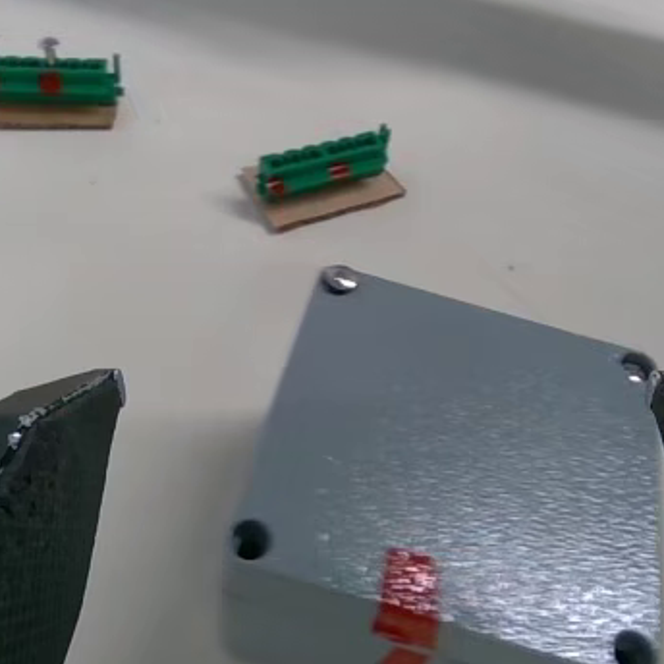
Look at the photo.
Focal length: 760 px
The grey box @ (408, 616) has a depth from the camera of 12.5 cm.
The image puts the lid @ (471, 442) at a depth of 14.3 cm.
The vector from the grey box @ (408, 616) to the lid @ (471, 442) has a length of 3.5 cm.
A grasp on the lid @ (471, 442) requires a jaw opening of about 7.5 cm.
